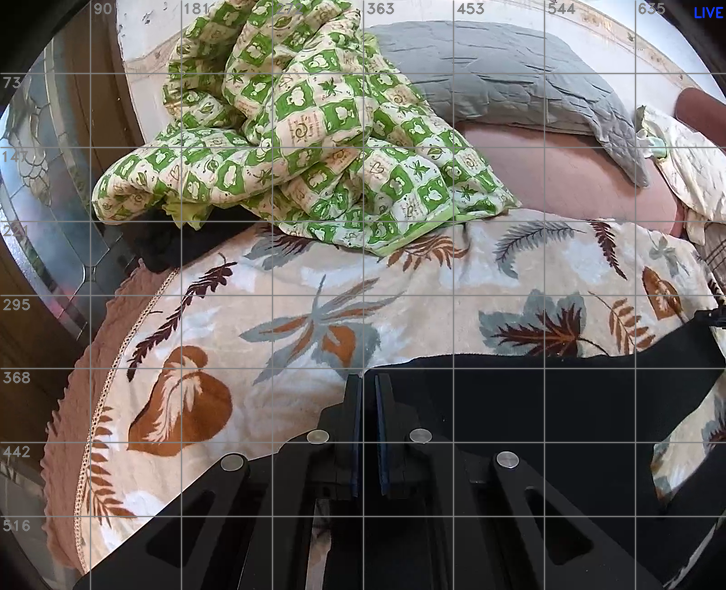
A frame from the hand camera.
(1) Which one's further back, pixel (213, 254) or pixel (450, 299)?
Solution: pixel (213, 254)
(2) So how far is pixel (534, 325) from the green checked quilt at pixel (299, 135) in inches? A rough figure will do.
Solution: 12 inches
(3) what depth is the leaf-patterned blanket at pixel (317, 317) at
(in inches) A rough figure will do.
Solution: 11 inches
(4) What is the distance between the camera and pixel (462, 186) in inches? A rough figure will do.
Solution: 14 inches
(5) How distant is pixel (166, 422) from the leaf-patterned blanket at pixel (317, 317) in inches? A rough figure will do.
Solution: 7 inches
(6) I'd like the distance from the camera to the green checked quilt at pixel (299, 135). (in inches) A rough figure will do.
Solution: 9 inches
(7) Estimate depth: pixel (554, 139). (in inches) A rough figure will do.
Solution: 14 inches
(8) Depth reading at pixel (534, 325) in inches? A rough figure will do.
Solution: 10 inches
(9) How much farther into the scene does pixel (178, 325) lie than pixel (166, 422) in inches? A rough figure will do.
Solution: 4 inches
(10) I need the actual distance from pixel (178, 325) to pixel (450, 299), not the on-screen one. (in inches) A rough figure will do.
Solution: 12 inches
